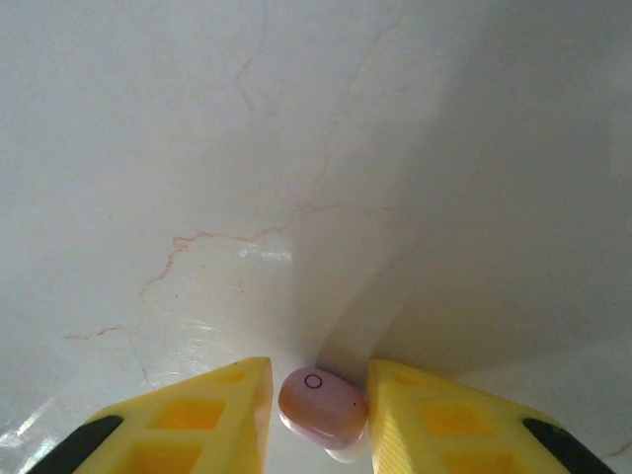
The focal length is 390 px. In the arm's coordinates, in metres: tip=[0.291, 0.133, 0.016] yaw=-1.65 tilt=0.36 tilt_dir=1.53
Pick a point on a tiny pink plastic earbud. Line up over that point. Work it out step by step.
Tiny pink plastic earbud: pixel (323, 409)
Going straight down, the gripper lands at: (319, 375)
Gap right in the image ≈ 0.003 m
Gap up in the image ≈ -0.003 m
Image right, in the arm's axes = (cos(yaw), sin(yaw)) = (cos(-1.65), sin(-1.65)) = (-0.079, -0.997)
Image up, in the arm's axes = (-sin(yaw), cos(yaw)) = (0.997, -0.079)
Move = gap right · image right + gap up · image up = 0.003 · (-0.079, -0.997) + (-0.003) · (0.997, -0.079) = (-0.003, -0.003) m
New position = tip + move = (0.291, 0.133) + (-0.003, -0.003) = (0.288, 0.130) m
Length of the move = √((-0.003)² + (-0.003)²) = 0.004 m
Lined up before the move (within 0.02 m)? 0.004 < 0.02, so yes
